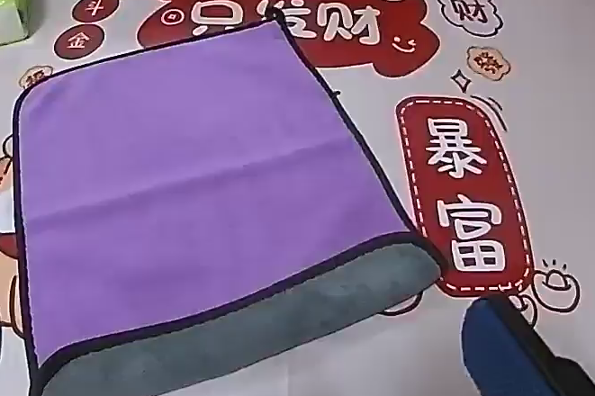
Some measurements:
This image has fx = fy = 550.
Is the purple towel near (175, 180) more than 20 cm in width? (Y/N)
Y
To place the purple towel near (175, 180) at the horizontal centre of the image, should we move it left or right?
right
